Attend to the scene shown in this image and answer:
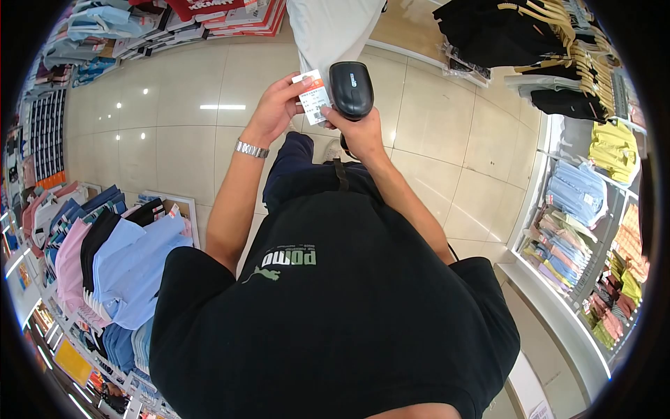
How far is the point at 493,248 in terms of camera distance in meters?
1.529

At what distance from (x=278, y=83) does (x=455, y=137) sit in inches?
53.38

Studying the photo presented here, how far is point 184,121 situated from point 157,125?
0.260 metres

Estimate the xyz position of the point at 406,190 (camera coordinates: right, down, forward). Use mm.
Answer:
(137, -31, 357)

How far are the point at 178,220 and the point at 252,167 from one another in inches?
39.72

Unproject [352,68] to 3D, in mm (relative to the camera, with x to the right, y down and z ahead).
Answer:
(40, -224, 290)

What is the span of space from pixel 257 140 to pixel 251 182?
0.078 m

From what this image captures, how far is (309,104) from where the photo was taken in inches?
12.87

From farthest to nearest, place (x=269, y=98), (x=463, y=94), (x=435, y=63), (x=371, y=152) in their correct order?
(x=463, y=94) → (x=435, y=63) → (x=371, y=152) → (x=269, y=98)

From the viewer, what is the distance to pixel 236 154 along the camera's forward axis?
1.083 feet

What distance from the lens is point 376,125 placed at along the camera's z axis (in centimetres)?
31.9

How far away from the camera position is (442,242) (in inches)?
14.94

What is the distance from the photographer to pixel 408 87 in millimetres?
1123

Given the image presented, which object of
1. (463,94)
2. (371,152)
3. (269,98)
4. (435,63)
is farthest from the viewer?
(463,94)

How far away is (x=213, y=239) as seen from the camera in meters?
0.342

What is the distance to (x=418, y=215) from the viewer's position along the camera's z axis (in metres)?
0.369

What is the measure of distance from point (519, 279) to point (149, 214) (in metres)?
2.752

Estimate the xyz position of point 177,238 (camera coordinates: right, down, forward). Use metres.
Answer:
(-0.908, 0.186, 1.054)

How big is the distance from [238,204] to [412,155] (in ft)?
3.980

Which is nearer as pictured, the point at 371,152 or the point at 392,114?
the point at 371,152

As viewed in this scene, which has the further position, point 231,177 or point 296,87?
point 231,177

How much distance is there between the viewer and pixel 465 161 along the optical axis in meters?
1.290
